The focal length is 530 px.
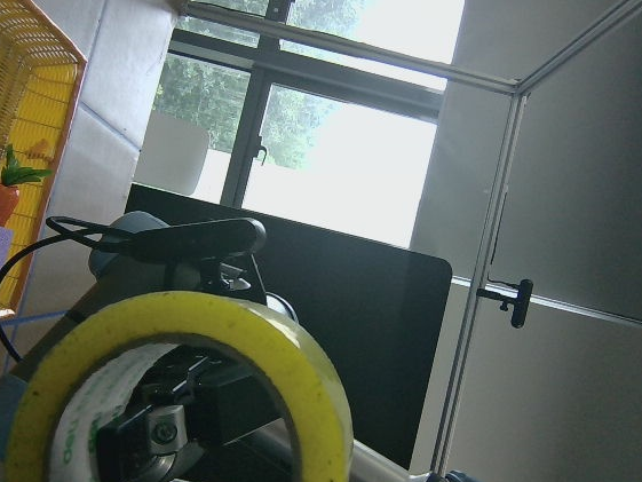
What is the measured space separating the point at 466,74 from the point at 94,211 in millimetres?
966

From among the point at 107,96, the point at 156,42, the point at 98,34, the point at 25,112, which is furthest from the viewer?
the point at 156,42

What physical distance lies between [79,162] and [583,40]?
3.395 feet

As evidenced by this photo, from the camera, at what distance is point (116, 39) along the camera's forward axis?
3.456ft

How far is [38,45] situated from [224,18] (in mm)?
700

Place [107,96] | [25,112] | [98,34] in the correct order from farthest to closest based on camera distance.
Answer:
1. [107,96]
2. [98,34]
3. [25,112]

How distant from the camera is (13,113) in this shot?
2.459 ft

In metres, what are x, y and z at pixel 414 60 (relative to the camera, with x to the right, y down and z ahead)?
(0.236, -0.456, 1.346)

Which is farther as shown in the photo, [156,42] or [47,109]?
[156,42]

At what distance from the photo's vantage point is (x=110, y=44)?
1.034 m

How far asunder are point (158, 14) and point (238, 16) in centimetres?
19.5

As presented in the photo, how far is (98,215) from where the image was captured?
1.185m

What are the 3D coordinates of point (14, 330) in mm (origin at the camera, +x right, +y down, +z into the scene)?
(-533, 155, 915)

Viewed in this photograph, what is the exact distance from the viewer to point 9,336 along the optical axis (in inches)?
35.46

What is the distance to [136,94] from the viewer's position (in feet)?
4.068

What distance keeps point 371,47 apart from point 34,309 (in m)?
0.967

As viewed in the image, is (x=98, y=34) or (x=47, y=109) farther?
(x=98, y=34)

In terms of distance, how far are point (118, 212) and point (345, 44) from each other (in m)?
0.700

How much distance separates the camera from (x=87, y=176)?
1.077m

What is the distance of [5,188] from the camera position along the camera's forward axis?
2.366 ft

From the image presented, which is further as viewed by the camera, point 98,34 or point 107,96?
point 107,96

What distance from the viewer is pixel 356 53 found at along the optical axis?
4.399ft

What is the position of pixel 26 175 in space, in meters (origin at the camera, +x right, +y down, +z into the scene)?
(-0.412, -0.092, 0.739)
